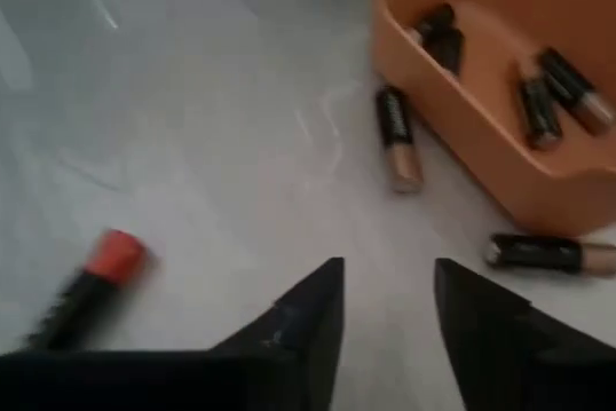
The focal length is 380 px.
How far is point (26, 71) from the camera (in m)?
0.169
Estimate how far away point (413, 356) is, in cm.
13.0
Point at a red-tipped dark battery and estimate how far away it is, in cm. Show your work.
Pixel: (86, 286)
Edge pixels: (69, 284), (105, 310)
Size in the image = √((105 - 69)² + (310 - 284)²) = 44 px
True size ≈ 1.4 cm
Depth = focal length × true size / size in the image = 380 × 1.4 / 44 = 12.1 cm
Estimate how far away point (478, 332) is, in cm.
7.6
